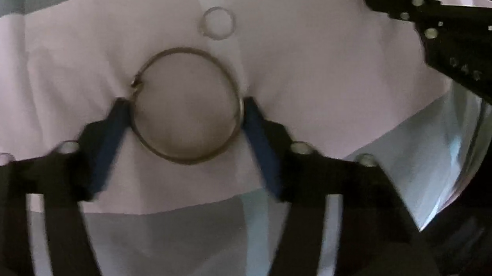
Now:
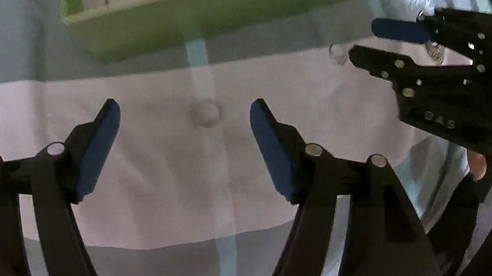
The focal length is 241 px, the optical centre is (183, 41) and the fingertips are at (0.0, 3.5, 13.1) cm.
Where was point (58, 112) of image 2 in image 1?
[40, 44]
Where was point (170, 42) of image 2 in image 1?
out of view
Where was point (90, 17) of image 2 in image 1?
out of view
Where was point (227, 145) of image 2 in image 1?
[244, 61]
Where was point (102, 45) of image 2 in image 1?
out of view
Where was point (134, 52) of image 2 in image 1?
out of view
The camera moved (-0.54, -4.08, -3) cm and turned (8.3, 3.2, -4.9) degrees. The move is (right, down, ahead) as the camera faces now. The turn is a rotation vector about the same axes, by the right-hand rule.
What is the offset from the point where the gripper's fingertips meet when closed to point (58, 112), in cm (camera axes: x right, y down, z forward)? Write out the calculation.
Match in image 1: (40, 44)
Lens distortion: too large to triangulate
Depth by eye ≈ 15.8 cm
Right of the camera ≈ -9.4 cm
Down from the camera ≈ 5.4 cm
Offset = (right, down, depth) - fingertips = (-9.4, 5.4, 15.8) - (0.0, 3.5, 13.1) = (-9.4, 1.9, 2.7) cm
Would closing now pinch that exact spot? no
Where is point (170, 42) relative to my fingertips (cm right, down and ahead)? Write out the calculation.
Match in image 1: out of view, so can't triangulate
Depth by eye ≈ 17.4 cm
Right of the camera = (x - centre x) × depth / focal length = (170 - 183) × 17.4 / 241 = -0.9 cm
Down from the camera = (y - centre y) × depth / focal length = (42 - 41) × 17.4 / 241 = 0.1 cm
Offset = (right, down, depth) - fingertips = (-0.9, 0.1, 17.4) - (0.0, 3.5, 13.1) = (-0.9, -3.4, 4.3) cm
Would closing now pinch that exact spot? no
